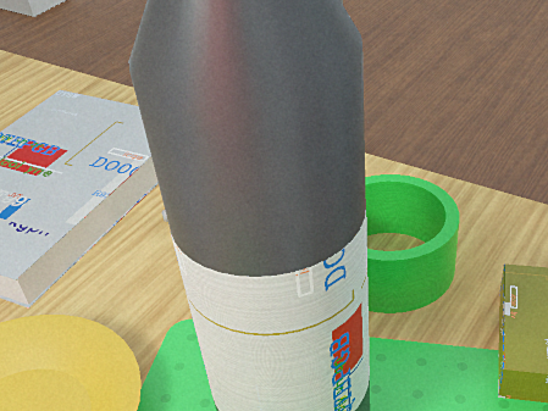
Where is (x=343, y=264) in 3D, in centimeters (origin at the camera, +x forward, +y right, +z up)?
(30.6, 3.0, -2.5)

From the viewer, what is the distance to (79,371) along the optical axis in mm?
459

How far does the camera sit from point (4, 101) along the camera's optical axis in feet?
2.54

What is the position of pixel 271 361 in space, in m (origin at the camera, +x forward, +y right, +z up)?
(0.325, -0.001, -0.071)

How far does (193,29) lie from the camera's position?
24.5 cm

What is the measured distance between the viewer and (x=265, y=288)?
0.30 metres

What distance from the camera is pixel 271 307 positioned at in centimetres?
30.4

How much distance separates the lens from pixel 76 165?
0.61 metres

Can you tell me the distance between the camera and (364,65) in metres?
2.57

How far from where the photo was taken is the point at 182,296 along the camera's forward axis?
20.25 inches

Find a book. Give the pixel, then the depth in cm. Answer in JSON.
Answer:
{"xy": [26, 199], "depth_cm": 57.9}

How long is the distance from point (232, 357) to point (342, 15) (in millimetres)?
159
